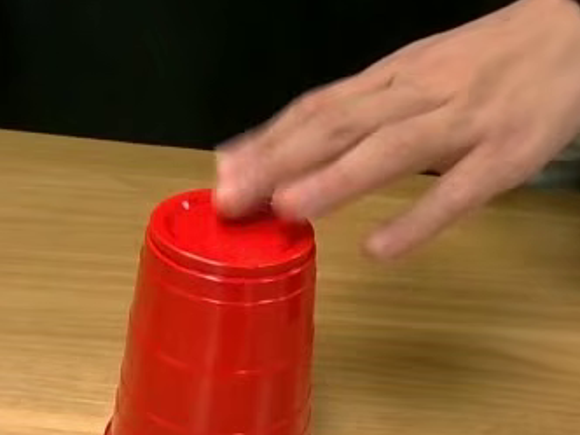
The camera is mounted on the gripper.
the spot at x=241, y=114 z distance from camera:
0.681 m.
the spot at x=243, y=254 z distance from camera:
0.233 m.
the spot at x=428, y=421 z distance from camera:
0.334 m.
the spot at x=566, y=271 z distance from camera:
0.496 m.
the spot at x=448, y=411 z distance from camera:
0.343 m.
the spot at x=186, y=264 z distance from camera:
0.227 m.
